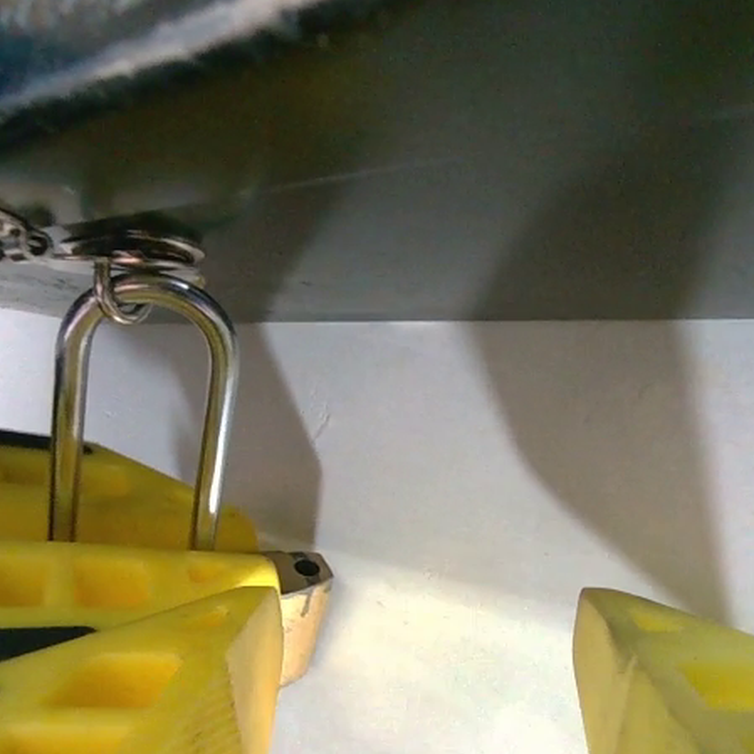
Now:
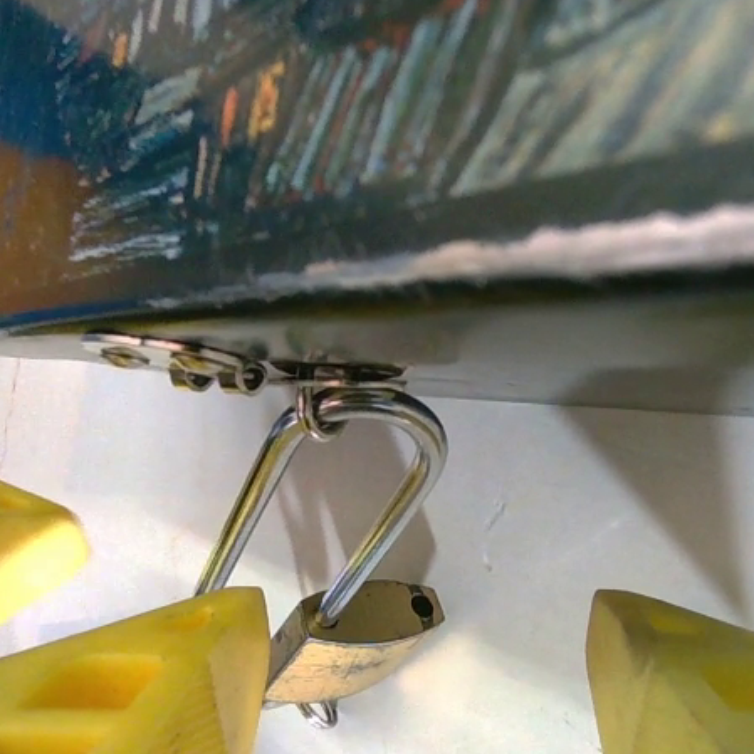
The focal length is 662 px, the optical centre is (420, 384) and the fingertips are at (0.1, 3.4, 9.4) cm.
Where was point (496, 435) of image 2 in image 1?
[317, 354]
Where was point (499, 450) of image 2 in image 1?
[324, 368]
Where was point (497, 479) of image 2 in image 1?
[324, 396]
